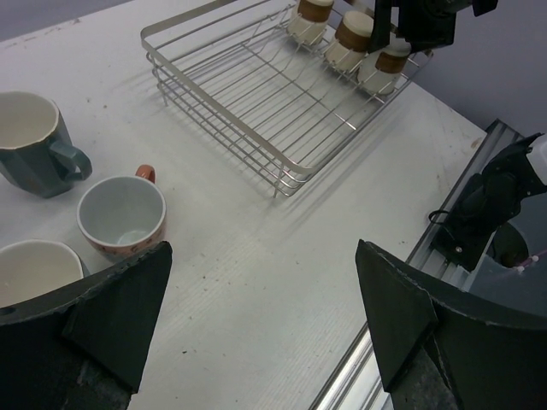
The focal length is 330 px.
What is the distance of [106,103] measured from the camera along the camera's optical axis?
50.9 cm

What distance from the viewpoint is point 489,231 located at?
1.667 ft

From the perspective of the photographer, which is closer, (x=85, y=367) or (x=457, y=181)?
(x=85, y=367)

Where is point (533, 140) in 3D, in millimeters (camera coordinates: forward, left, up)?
(426, -330, 87)

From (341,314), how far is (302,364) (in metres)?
0.080

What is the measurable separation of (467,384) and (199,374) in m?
0.342

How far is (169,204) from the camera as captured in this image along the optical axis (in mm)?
448

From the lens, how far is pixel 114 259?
33.5 centimetres

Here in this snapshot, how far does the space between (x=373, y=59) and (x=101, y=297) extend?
60.3 centimetres

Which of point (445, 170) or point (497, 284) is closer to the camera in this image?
point (497, 284)

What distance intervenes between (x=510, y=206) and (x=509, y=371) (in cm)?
47.4

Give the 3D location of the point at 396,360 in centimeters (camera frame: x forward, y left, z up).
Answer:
(10.6, -3.8, -4.9)

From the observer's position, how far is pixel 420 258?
19.37 inches

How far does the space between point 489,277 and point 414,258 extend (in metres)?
0.125

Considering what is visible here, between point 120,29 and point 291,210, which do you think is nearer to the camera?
point 291,210

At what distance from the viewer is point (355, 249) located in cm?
47.8

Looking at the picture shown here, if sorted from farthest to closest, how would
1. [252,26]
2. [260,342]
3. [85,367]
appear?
[252,26] → [260,342] → [85,367]

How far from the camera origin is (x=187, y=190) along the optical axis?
46.5cm

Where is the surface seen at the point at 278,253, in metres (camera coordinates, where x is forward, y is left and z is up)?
(0.448, 0.001, -0.061)

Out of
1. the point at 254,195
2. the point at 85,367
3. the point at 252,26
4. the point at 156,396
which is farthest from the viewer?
the point at 252,26

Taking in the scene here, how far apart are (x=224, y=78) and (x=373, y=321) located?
0.554 meters

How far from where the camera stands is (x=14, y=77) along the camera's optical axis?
0.495 meters

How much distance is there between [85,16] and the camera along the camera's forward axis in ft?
1.953
